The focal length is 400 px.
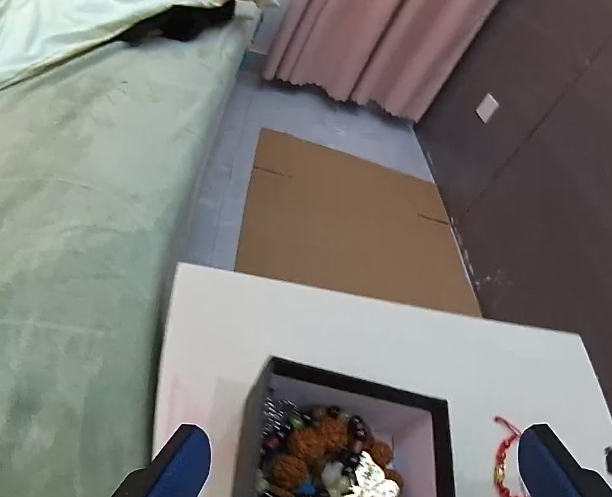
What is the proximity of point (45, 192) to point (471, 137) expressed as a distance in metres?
1.333

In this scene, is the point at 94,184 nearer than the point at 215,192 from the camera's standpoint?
Yes

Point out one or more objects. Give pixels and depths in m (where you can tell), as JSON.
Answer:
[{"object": "white table", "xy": [359, 332], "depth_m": 0.286}, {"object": "brown bead bracelet", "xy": [304, 458]}, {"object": "red string bracelet", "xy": [507, 471]}, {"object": "black box", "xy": [443, 487], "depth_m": 0.165}]

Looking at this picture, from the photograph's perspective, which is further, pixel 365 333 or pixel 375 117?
pixel 375 117

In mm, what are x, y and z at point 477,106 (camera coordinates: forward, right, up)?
(1298, 597, 540)

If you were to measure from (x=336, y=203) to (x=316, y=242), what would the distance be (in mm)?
192

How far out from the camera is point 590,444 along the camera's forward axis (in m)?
0.278

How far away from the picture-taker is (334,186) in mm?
1203

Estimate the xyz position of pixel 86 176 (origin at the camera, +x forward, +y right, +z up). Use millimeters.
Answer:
(300, -187, 67)

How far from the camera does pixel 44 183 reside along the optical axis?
279 millimetres

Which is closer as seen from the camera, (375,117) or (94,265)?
(94,265)

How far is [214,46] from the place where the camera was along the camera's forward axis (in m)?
0.581

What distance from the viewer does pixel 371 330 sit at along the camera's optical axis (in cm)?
29.1

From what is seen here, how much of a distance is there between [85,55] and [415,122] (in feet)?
5.101

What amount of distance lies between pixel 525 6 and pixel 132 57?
1353 mm

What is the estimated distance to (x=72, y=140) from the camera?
0.326m

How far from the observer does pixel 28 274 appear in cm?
22.2

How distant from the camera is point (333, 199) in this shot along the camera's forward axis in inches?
45.49
